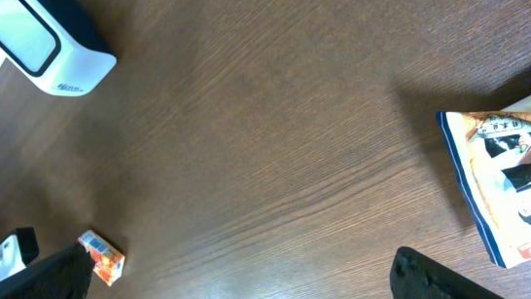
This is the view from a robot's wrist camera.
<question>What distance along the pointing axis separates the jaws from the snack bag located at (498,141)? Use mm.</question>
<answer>About 124 millimetres, forward only.</answer>
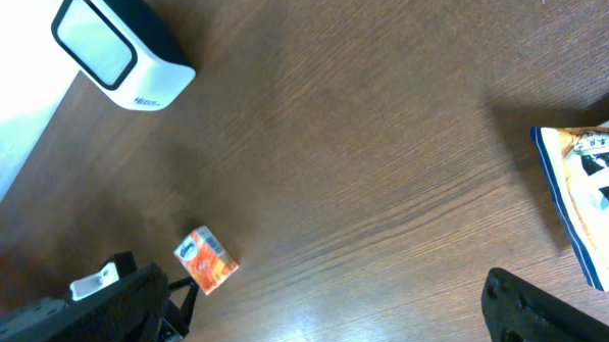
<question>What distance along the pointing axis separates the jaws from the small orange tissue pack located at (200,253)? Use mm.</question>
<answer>About 275 millimetres, forward only.</answer>
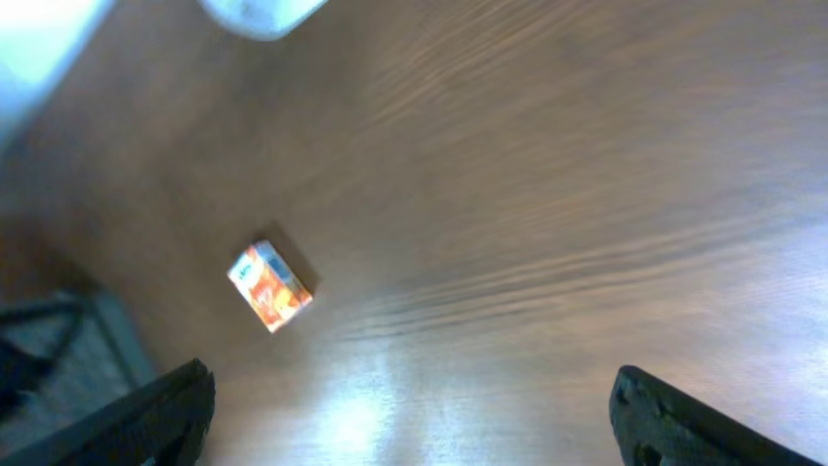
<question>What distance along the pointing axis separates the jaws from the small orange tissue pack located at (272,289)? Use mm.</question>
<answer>About 273 millimetres, forward only.</answer>
